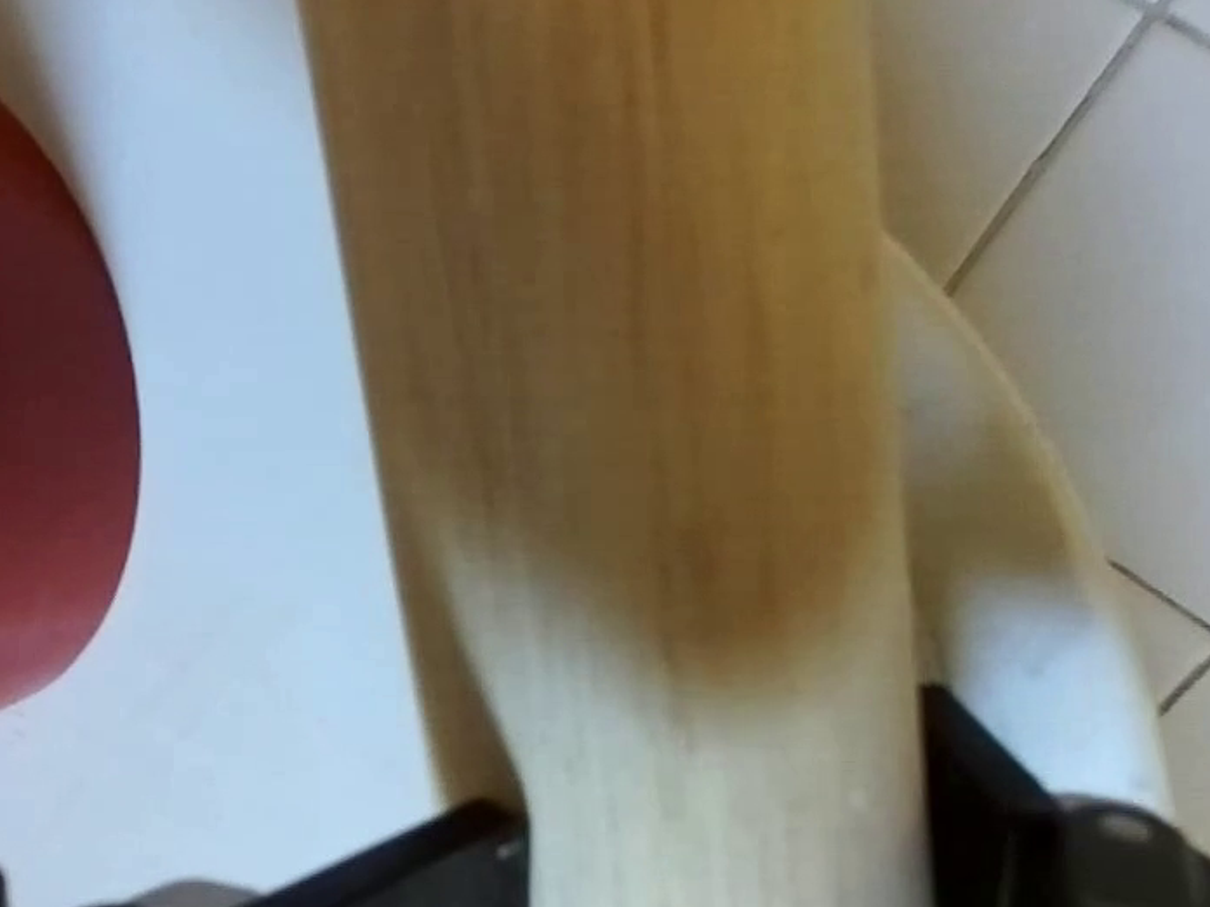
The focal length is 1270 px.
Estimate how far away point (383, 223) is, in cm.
12.2
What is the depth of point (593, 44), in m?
0.110
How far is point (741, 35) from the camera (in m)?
0.111
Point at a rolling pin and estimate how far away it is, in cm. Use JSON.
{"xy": [598, 119], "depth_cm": 11.2}
